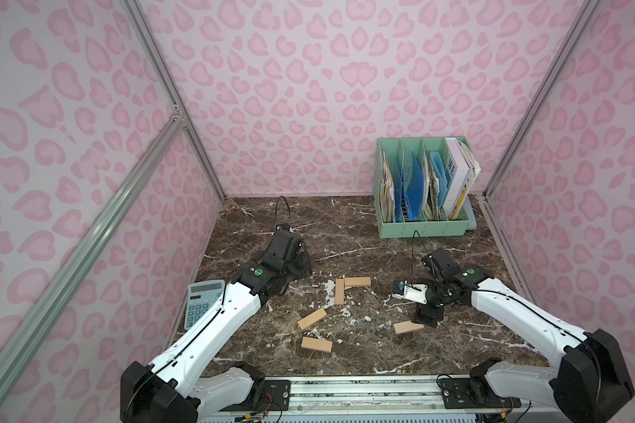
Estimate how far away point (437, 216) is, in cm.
105.8
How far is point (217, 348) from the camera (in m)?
0.462
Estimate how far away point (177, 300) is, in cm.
96.7
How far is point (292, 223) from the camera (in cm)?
114.6
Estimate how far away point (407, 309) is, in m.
0.907
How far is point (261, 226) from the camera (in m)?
1.134
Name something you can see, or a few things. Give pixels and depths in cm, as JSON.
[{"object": "wooden block", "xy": [309, 320], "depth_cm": 87.9}, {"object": "blue folder in organizer", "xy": [416, 207], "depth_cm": 115.2}, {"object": "green file organizer", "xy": [421, 188], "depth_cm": 100.2}, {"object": "wooden block", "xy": [315, 343], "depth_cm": 83.0}, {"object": "white book in organizer", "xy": [454, 200], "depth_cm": 106.0}]
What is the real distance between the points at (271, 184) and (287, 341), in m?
0.668
